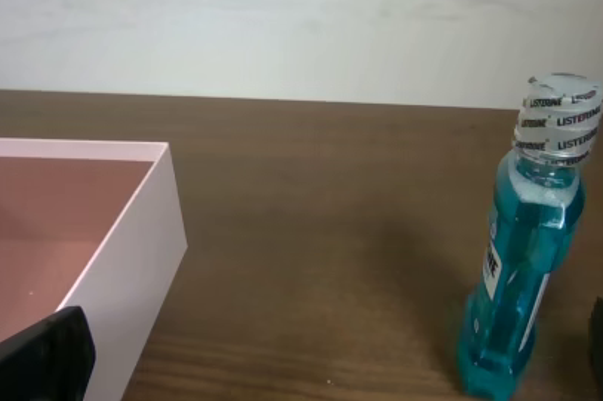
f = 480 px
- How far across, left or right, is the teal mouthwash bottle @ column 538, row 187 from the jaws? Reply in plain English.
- 0.091 m to the right, approximately.
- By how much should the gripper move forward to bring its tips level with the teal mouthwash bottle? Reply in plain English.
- The teal mouthwash bottle is 0.108 m ahead.
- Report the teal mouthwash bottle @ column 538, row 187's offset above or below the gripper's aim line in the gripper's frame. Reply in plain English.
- Move the gripper 0.025 m down.
